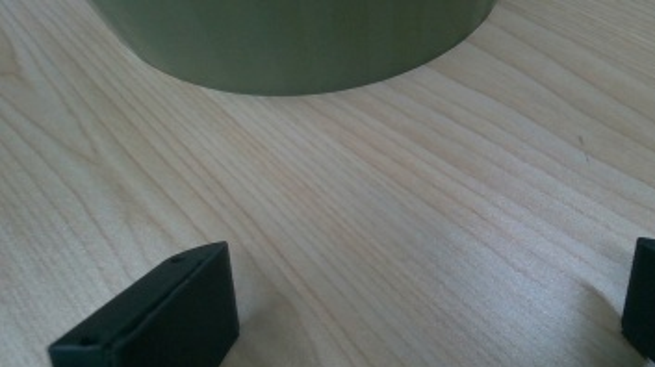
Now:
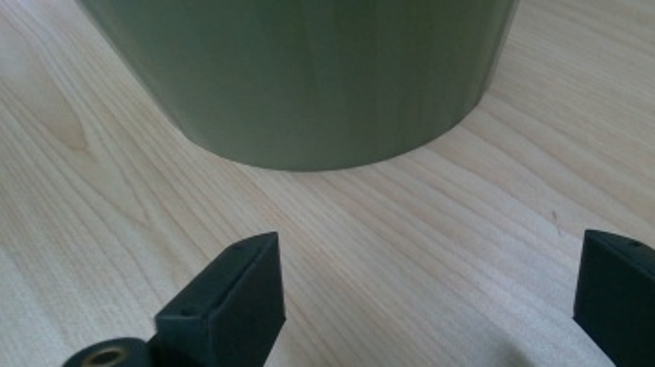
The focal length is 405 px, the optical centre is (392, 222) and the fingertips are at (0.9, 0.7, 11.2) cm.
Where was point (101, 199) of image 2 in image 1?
[38, 131]
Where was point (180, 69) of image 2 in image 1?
out of view
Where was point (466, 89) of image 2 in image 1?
[473, 2]
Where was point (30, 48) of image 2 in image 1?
out of view
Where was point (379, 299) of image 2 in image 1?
[376, 239]
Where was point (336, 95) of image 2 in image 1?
out of view
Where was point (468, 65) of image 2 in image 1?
out of view
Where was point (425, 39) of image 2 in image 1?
out of view
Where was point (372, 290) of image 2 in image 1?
[366, 229]
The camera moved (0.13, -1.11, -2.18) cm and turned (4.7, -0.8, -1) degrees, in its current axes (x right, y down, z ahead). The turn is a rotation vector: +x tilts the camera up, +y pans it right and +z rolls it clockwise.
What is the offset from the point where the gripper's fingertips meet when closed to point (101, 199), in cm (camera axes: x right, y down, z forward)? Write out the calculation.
Match in image 1: (38, 131)
Lens distortion: small
With the camera's turn undone = (38, 131) rotated by (-4.7, 0.8, 1) degrees = (54, 160)
Disparity in x = 54 - 101 = -47 px
Pixels from centre = 54 - 392 = -338 px
Depth = (focal length · move right - pixels from centre · move ahead) / disparity = (405 · 0.13 - (-338) · (-2.18)) / (-47) = (52.65 - 736.84) / (-47) = -684.19 / (-47) = 14.6 cm
Right of the camera = (x - centre x) · depth / focal length = (101 - 392) · 14.6 / 405 = -10.5 cm
Down from the camera = (y - centre y) · depth / focal length = (199 - 222) · 14.6 / 405 = -0.8 cm
From the fingertips = (right, down, depth) - fingertips = (-10.5, -0.8, 14.6) - (0.9, 0.7, 11.2) = (-11.4, -1.5, 3.4) cm
Between the fingers? no
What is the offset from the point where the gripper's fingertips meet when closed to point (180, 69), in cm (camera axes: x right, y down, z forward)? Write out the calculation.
Match in image 1: out of view, so can't triangulate
Depth ≈ 11.8 cm
Right of the camera = (x - centre x) · depth / focal length = (180 - 392) · 11.8 / 405 = -6.2 cm
Down from the camera = (y - centre y) · depth / focal length = (69 - 222) · 11.8 / 405 = -4.5 cm
From the fingertips = (right, down, depth) - fingertips = (-6.2, -4.5, 11.8) - (0.9, 0.7, 11.2) = (-7.1, -5.2, 0.6) cm
Between the fingers? no
